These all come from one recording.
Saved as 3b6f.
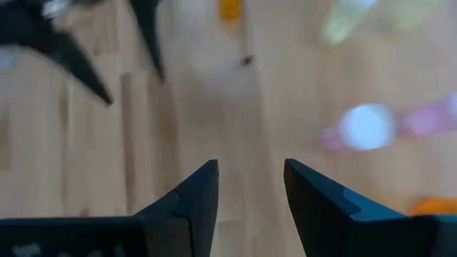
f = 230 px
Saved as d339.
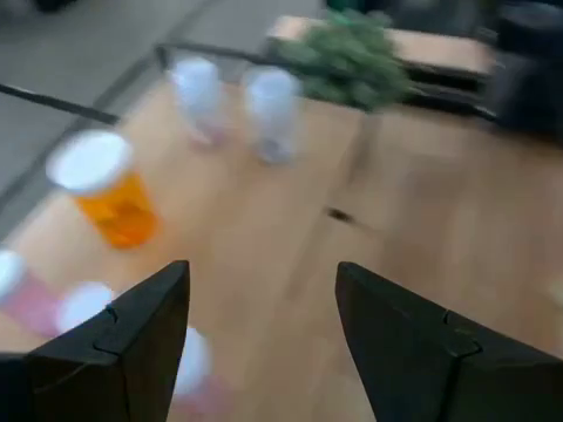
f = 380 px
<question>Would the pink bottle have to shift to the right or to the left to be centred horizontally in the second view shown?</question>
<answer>right</answer>
